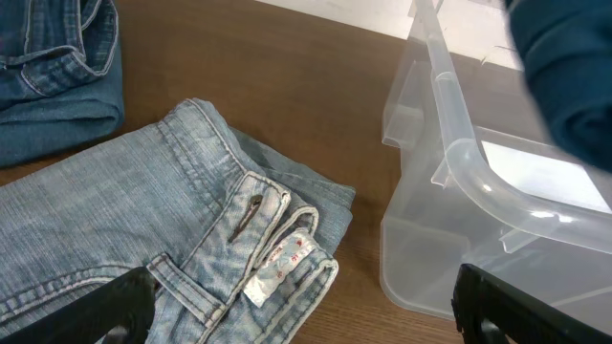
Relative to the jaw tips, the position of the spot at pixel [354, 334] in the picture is lower.
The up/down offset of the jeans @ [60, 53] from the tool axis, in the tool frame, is 5.1 centimeters up.
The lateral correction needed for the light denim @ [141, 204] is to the left.
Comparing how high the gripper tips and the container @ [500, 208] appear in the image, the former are lower.
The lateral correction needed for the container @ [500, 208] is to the right.
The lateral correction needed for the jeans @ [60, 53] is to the left.
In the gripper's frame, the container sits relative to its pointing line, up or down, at 1.2 centimeters up.
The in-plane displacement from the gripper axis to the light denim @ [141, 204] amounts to 10.2 centimeters left and 2.9 centimeters down.
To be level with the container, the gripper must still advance 2.3 centimeters.
